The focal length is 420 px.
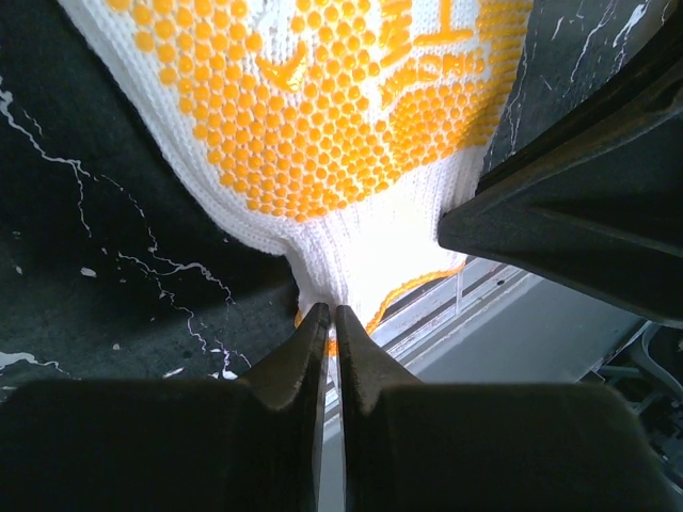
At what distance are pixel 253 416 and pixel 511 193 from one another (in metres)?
0.118

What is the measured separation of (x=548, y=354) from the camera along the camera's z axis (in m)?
0.460

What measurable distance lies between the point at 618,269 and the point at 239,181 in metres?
0.118

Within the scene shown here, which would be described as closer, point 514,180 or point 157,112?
point 157,112

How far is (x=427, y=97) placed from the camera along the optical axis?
122 mm

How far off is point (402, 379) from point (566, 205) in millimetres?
84

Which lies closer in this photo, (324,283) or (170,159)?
(170,159)

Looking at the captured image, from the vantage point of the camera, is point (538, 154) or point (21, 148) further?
point (538, 154)

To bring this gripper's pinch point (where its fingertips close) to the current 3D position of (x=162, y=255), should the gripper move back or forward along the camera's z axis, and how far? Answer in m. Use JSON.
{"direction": "back", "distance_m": 0.027}

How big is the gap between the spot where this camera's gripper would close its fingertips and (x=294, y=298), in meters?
0.023

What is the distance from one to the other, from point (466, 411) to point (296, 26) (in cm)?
8.7

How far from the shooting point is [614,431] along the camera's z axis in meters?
0.031

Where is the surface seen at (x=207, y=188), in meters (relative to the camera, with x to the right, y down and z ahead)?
(-0.031, -0.018, 0.104)

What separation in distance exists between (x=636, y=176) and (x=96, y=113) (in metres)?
0.137

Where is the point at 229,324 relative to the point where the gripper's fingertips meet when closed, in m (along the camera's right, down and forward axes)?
(-0.037, 0.005, 0.005)

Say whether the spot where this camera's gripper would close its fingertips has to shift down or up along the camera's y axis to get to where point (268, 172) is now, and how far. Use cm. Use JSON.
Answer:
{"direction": "up", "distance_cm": 4.1}

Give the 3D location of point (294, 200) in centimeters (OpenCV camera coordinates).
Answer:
(-1.1, -1.7, 11.6)

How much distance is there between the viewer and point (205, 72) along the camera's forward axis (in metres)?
0.085

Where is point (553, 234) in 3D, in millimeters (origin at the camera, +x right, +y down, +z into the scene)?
(71, -8, 134)

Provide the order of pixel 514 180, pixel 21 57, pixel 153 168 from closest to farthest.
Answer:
pixel 21 57, pixel 153 168, pixel 514 180

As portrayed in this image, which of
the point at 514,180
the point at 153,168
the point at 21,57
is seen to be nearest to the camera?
the point at 21,57

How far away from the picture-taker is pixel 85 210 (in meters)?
0.103

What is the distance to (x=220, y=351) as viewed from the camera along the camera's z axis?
0.159 metres

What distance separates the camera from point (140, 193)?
0.108 meters

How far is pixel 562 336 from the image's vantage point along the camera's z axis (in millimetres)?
455

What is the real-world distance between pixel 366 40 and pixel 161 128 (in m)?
0.053

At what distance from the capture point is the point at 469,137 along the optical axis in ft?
0.461
